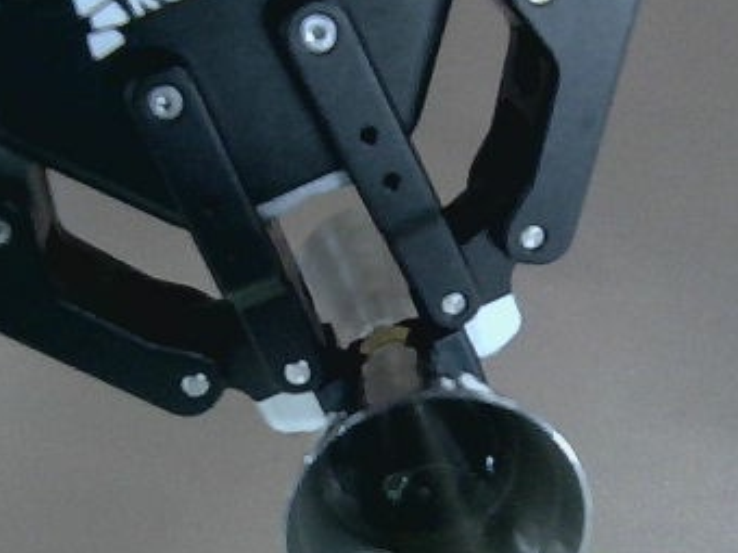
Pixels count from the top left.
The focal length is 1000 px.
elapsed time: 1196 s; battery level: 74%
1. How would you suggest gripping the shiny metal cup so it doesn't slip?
Firmly, around its narrow middle.
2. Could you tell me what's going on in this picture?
A black robotic gripper with jointed fingers is holding a shiny metal cup-like object over a plain greyish-brown surface.
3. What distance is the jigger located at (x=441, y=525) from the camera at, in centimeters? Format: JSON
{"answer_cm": 16.9}
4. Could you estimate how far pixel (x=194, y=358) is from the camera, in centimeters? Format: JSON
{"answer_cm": 18.2}
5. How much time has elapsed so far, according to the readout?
The elapsed time is 1196 seconds.
